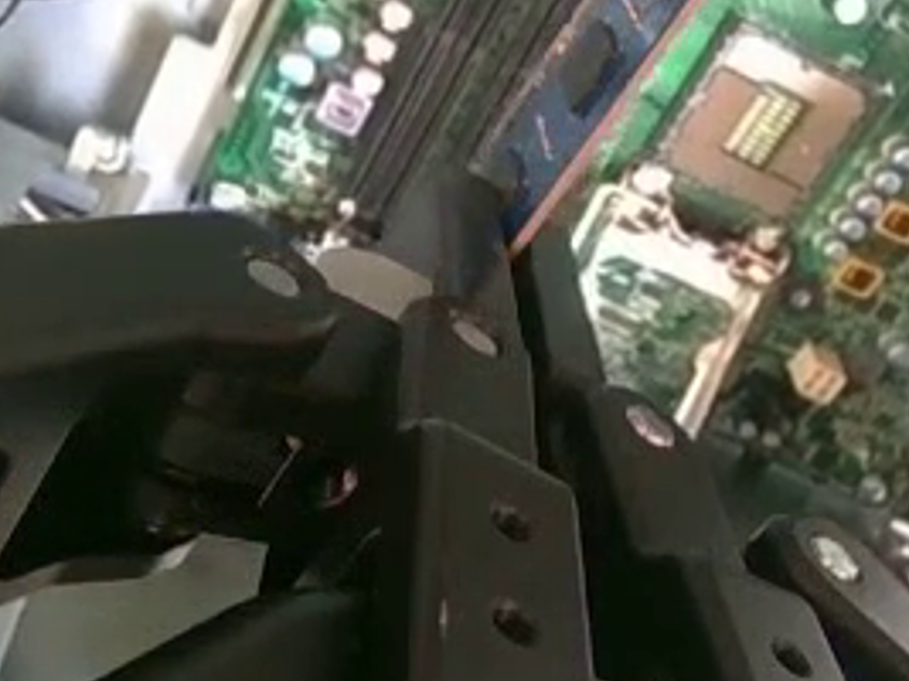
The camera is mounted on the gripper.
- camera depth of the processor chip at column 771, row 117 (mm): 335
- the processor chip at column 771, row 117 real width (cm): 4
